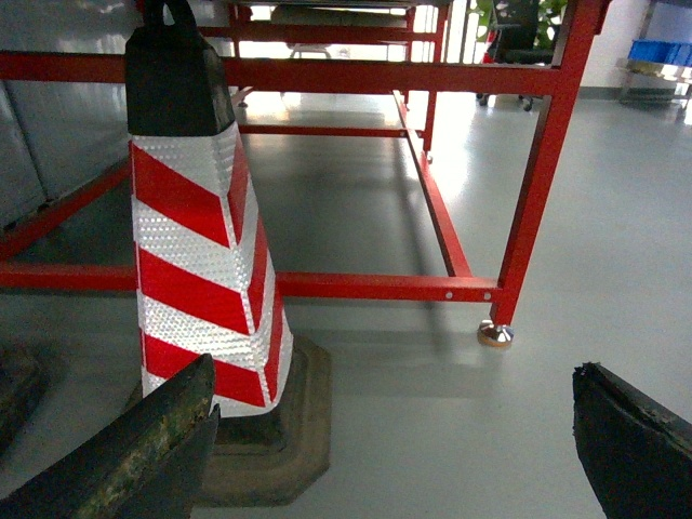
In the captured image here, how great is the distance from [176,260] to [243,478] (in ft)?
1.12

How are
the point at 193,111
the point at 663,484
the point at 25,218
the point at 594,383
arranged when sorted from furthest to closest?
the point at 25,218 → the point at 193,111 → the point at 594,383 → the point at 663,484

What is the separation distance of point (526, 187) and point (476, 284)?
0.22 metres

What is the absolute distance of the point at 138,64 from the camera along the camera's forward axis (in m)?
0.45

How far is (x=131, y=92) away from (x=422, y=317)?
747mm

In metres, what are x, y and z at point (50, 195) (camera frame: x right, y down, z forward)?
(-0.932, -0.219, 1.317)

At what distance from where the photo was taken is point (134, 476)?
67 mm

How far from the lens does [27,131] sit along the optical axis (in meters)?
1.22

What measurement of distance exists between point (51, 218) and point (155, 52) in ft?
2.96

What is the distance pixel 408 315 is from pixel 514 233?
32.0cm

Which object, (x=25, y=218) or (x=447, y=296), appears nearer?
(x=447, y=296)

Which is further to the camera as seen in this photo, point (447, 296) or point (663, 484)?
point (447, 296)

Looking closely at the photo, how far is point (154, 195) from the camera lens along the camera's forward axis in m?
0.51

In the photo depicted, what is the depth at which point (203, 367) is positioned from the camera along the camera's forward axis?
92 mm

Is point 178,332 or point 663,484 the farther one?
point 178,332

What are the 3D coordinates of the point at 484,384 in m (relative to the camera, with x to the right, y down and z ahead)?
(0.254, 0.229, 0.837)

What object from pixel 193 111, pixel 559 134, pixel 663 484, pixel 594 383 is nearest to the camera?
pixel 663 484

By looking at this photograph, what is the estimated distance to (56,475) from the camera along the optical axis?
0.217ft

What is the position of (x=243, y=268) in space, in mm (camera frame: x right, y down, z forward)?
(-143, 3, 561)

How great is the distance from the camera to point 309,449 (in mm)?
678

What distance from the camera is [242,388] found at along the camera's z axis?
62.3 cm

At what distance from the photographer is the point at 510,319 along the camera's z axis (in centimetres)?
92.5

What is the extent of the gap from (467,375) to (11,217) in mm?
1264
